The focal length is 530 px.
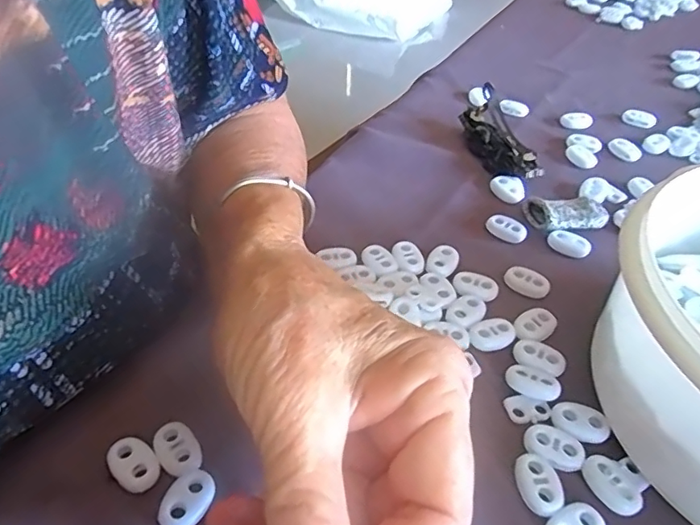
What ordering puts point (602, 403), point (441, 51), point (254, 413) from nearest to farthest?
point (254, 413) → point (602, 403) → point (441, 51)

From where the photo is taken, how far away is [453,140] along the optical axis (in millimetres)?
377

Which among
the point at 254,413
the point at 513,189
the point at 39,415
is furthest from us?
the point at 513,189

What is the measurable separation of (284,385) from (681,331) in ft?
0.400

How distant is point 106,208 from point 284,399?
0.111 metres

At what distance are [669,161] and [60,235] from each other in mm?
376

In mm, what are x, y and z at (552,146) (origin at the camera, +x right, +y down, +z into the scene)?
(145, -83, 387)

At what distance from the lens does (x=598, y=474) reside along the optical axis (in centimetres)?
20.5

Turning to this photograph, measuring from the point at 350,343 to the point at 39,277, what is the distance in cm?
11.1

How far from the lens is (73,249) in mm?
183

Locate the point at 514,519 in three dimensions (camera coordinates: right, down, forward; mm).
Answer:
(59, 93, 196)

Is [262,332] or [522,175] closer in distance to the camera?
[262,332]

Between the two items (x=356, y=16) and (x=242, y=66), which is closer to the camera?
(x=242, y=66)

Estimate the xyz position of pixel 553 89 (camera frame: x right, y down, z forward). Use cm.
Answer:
(16.7, -14.2, 44.6)

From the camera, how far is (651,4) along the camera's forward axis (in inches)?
22.99

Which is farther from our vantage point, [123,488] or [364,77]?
[364,77]

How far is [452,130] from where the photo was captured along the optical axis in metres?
0.385

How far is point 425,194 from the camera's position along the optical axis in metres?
0.337

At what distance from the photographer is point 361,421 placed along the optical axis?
15.0 cm

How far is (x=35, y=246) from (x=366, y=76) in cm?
170.4

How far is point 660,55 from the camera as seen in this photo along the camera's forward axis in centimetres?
50.1

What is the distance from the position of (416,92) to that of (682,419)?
1.071 feet

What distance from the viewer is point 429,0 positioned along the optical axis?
1.857 m
